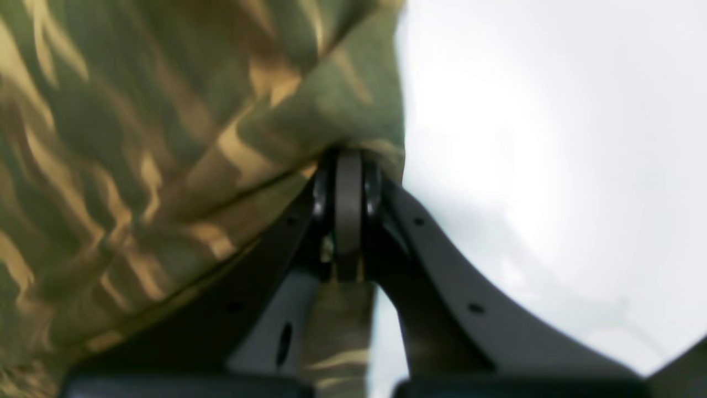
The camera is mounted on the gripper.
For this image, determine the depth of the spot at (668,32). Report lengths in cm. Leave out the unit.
8.9
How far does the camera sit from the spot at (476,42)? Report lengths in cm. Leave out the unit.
9.0
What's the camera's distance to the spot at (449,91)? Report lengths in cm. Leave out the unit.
9.5
